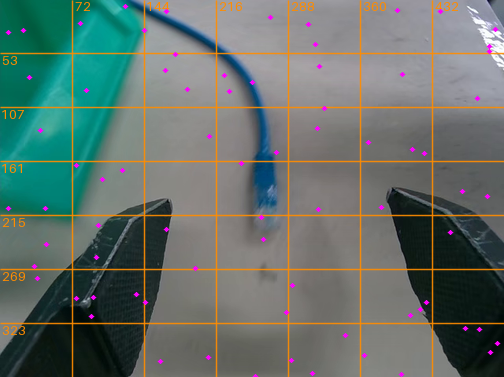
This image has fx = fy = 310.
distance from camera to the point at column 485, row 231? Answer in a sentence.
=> Its depth is about 0.066 m.
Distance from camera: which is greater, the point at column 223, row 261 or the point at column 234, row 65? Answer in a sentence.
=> The point at column 234, row 65 sits farther back.
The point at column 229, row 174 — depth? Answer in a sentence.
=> The depth is 0.146 m.
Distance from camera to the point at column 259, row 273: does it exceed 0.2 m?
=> no
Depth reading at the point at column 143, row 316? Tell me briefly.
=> Roughly 0.075 m.
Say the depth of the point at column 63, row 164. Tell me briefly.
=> About 0.128 m.
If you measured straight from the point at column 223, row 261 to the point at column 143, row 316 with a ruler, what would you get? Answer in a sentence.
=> My estimate is 0.052 m.
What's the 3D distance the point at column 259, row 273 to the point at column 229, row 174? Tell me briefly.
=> About 0.049 m, straight-line.
